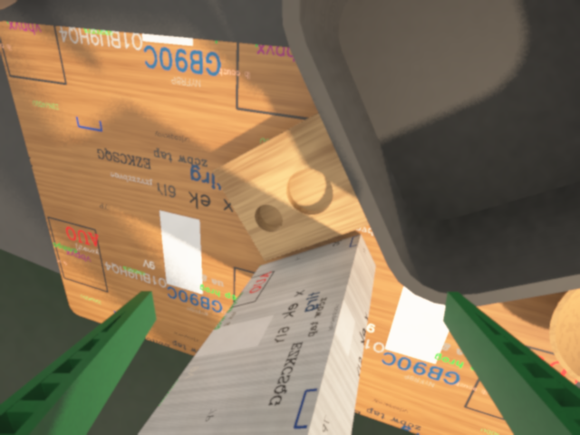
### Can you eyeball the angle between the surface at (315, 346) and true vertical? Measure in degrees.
0

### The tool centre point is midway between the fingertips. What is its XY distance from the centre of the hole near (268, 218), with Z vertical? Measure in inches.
3

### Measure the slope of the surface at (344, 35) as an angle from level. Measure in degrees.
0

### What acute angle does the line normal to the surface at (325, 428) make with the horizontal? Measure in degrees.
0

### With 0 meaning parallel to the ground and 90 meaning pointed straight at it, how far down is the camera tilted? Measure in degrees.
60

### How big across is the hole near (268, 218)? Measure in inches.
1

